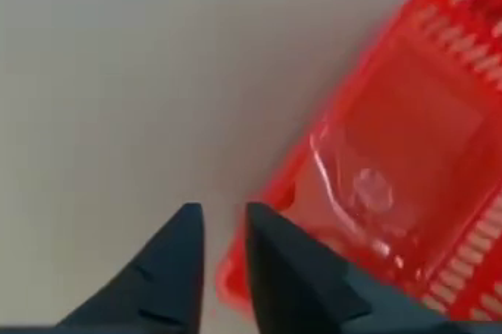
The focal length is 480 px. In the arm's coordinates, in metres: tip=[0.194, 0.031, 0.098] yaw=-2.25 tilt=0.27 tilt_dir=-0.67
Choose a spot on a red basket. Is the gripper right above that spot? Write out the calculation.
Red basket: pixel (467, 175)
Where the gripper would land: (215, 172)
Offset right in the image ≈ 0.119 m
Offset up in the image ≈ -0.001 m
Image right, in the arm's axes = (cos(yaw), sin(yaw)) = (cos(-2.25), sin(-2.25)) = (-0.628, -0.778)
Image up, in the arm's axes = (-sin(yaw), cos(yaw)) = (0.778, -0.628)
Move = offset right × image right + offset up × image up = 0.119 × (-0.628, -0.778) + (-0.001) × (0.778, -0.628) = (-0.076, -0.092) m
Goal = tip + move = (0.194, 0.031) + (-0.076, -0.092) = (0.118, -0.061) m
Distance to move = √((-0.076)² + (-0.092)²) = 0.119 m
Lined up (within 0.02 m)? 0.119 ≥ 0.02, so no
